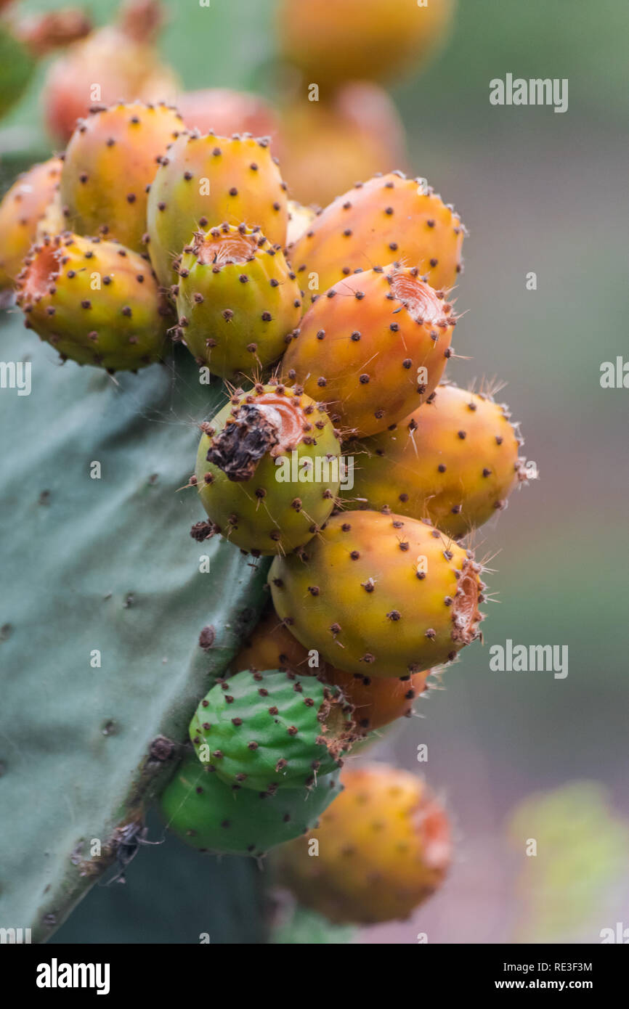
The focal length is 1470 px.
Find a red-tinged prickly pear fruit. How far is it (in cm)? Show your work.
Position in the image: (380, 594)
Edges: (269, 582), (476, 607)
Span in the image = √((476 - 269)² + (607 - 582)²) = 209 px
True span ≈ 7.0 cm
Depth = focal length × true span / span in the image = 1470 × 7.0 / 209 = 49.2 cm
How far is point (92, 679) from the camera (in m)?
0.578
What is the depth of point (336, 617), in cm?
49.3
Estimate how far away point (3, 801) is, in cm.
58.8
